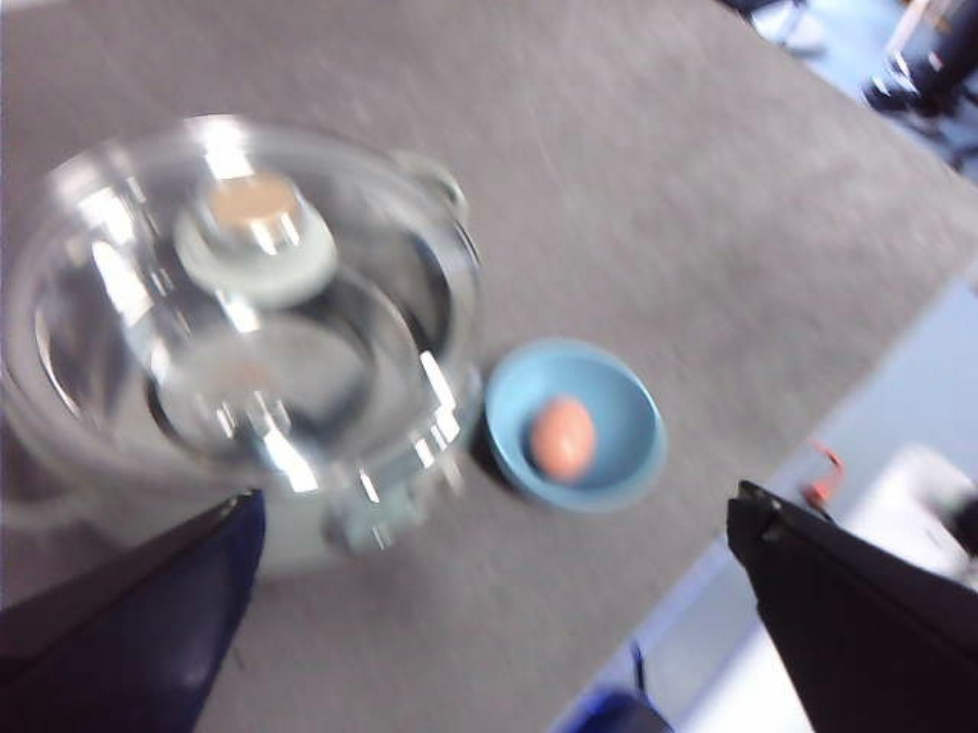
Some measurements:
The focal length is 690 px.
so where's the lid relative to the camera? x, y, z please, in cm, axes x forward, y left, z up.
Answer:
33.7, 12.5, 3.3
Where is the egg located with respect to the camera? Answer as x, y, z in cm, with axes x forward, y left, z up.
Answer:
46.0, -4.1, -4.5
